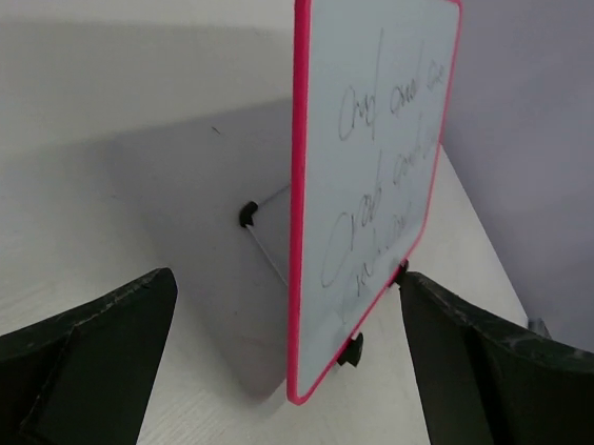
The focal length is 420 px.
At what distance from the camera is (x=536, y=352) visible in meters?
0.074

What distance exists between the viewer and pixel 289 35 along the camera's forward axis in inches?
21.08

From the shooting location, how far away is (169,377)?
0.260 meters

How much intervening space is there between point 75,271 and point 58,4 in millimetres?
200

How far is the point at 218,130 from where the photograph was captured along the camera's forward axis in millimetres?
379

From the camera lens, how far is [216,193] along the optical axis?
34.9 cm

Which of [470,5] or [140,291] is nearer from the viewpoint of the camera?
[140,291]

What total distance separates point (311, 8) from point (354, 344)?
0.269 meters

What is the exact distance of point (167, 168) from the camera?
1.051 feet

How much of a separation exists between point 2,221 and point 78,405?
0.601 feet

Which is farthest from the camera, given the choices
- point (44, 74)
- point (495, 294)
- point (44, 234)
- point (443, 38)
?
point (495, 294)

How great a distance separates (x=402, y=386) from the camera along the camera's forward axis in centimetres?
44.3

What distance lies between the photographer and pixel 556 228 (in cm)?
83.1

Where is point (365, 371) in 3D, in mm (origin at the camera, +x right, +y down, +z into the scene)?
(69, 149, 406)

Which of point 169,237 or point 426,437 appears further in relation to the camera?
point 426,437

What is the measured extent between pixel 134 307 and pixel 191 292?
0.184m

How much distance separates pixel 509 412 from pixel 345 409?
0.324 m

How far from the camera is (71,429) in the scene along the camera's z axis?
0.084 meters

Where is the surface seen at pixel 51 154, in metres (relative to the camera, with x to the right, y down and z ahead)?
(-0.153, -0.043, 0.258)

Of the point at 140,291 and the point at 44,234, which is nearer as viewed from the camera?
the point at 140,291

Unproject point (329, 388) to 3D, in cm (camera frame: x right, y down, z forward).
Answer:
(2.8, 14.7, 36.0)

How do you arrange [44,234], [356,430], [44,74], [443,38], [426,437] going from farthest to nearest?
[426,437] → [443,38] → [356,430] → [44,74] → [44,234]

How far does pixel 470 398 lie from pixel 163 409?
0.710ft
